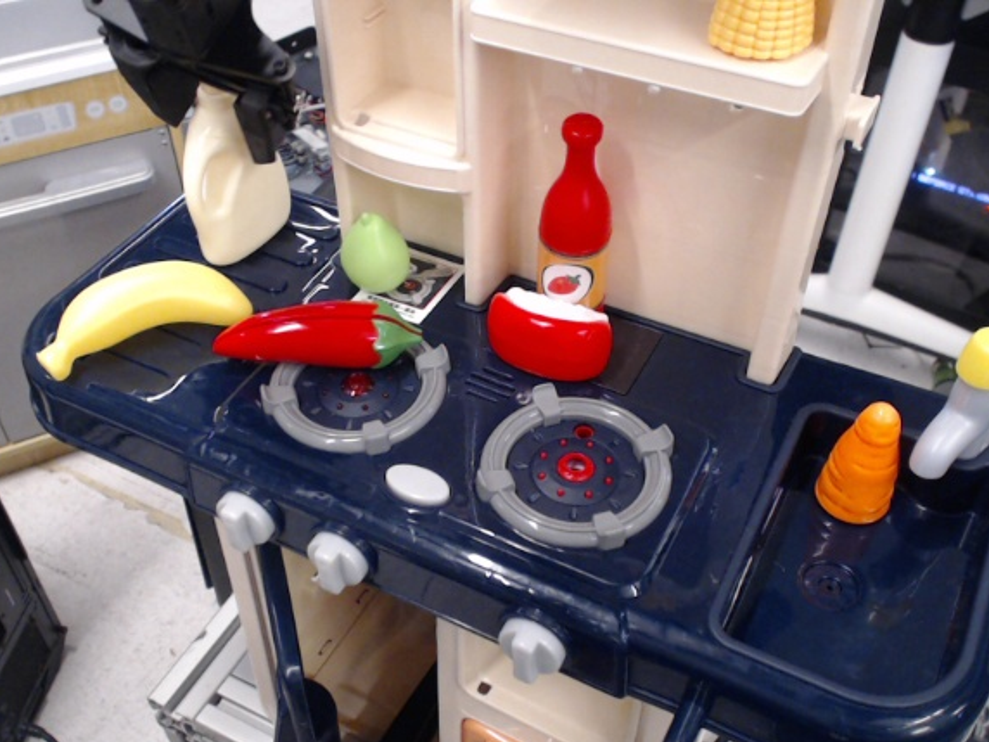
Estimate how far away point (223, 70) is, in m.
0.440
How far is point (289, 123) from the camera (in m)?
0.497
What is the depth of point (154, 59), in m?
0.471
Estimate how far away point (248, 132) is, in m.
0.471
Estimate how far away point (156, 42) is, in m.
0.441
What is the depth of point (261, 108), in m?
0.450
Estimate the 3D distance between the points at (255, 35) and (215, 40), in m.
0.017
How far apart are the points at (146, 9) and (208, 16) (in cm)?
2.4
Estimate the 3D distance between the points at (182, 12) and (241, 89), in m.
0.049
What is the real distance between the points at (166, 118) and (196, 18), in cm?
9.1
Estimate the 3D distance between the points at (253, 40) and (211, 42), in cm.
1.7
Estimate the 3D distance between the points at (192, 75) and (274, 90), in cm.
4.3
